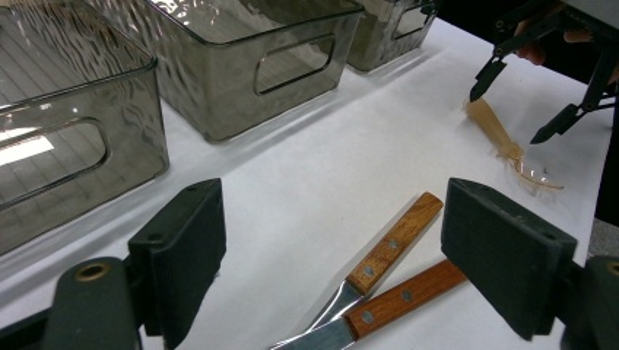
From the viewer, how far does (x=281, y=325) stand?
15.6 centimetres

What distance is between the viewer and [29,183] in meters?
0.17

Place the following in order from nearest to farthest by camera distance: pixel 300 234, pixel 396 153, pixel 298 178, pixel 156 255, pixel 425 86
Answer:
1. pixel 156 255
2. pixel 300 234
3. pixel 298 178
4. pixel 396 153
5. pixel 425 86

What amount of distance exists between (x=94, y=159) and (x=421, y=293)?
209 millimetres

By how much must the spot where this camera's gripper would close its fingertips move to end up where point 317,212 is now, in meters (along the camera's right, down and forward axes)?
(-0.004, 0.016, 0.094)

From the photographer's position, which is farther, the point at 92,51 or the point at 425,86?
the point at 425,86

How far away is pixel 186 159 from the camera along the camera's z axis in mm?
213

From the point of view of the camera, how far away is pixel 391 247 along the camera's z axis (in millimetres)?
187

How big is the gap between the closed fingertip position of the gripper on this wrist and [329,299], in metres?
0.08

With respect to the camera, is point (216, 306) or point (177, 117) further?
point (177, 117)

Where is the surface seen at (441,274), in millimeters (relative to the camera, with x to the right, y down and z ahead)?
(76, 57, 182)

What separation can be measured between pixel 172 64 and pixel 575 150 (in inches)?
15.25

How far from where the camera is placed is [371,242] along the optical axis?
19.9cm

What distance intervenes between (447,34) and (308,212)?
1.377 feet

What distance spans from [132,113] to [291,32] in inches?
4.40

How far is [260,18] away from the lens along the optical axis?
0.35 metres

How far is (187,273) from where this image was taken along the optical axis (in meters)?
0.07

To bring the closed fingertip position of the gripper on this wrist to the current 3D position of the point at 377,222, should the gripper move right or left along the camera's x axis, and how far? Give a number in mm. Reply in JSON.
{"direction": "right", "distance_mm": 36}

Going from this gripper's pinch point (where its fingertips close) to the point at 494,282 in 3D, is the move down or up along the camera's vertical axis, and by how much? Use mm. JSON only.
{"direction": "down", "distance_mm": 19}

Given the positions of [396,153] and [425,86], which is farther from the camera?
[425,86]

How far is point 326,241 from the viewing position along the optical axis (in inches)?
7.62

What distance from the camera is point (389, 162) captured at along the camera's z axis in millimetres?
254

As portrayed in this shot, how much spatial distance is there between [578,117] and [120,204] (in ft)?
1.17

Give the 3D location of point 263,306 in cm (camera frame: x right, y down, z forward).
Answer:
(-2.3, 6.7, 16.0)

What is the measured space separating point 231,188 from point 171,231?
13.9 cm

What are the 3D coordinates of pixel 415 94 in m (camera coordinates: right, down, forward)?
(0.113, -0.087, 0.336)

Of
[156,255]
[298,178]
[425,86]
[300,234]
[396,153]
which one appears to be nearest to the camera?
[156,255]
